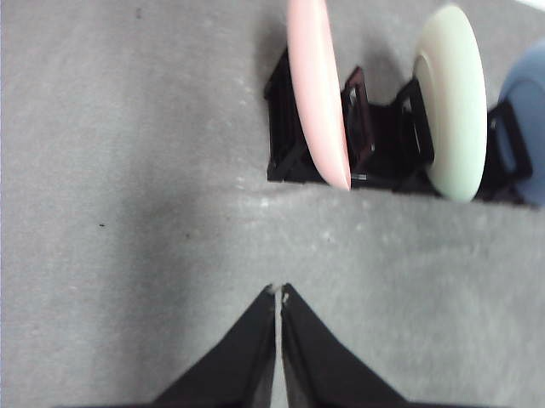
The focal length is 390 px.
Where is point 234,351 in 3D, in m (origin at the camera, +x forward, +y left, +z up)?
(0.083, 0.010, -0.032)

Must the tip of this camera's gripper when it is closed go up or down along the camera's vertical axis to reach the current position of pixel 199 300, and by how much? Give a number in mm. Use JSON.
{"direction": "down", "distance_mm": 55}

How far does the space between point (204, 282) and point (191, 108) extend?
18.4 cm

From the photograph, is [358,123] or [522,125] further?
[522,125]

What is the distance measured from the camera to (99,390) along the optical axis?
0.956 ft

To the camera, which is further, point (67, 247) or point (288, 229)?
point (288, 229)

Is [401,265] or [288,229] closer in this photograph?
[288,229]

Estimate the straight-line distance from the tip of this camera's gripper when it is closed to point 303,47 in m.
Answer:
0.234

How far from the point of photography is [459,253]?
0.460m

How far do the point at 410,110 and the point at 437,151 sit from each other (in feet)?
0.397

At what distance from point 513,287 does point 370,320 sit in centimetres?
20.7

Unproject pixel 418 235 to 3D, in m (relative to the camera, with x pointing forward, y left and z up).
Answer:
(0.450, -0.162, -0.035)

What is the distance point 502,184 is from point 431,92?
0.190 m

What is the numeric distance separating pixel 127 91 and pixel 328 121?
214mm

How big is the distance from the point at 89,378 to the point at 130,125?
22.5 centimetres

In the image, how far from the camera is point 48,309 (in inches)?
11.79

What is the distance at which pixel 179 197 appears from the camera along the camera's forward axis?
36.8cm

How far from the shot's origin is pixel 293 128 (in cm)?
35.2

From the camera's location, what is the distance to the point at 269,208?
1.301ft

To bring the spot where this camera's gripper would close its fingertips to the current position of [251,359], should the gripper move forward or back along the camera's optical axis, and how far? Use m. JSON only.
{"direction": "back", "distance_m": 0.043}

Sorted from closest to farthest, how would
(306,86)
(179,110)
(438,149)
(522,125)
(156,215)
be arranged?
(306,86), (156,215), (438,149), (179,110), (522,125)

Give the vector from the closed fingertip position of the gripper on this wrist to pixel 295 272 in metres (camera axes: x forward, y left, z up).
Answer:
(0.258, -0.016, -0.038)

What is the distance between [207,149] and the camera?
0.397m

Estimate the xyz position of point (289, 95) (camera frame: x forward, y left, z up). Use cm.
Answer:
(36.9, -1.0, 10.4)

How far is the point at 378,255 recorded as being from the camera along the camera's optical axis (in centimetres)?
42.1

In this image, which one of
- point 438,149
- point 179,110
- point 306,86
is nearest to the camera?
point 306,86

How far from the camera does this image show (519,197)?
498 mm
